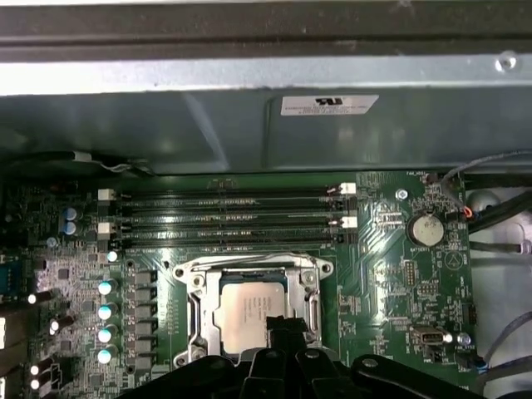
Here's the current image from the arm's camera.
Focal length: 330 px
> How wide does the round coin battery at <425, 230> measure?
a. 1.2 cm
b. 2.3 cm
b. 2.3 cm
